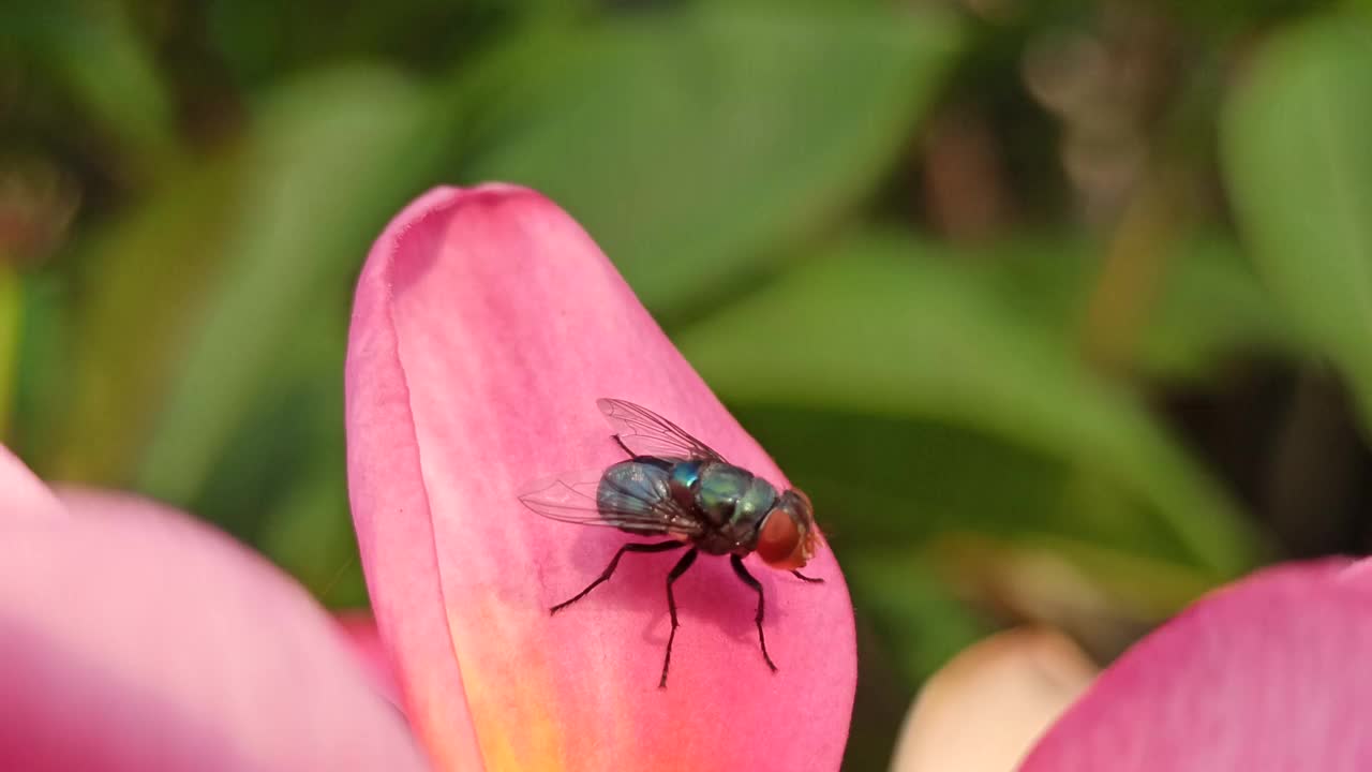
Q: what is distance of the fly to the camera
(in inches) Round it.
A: Roughly 3 in
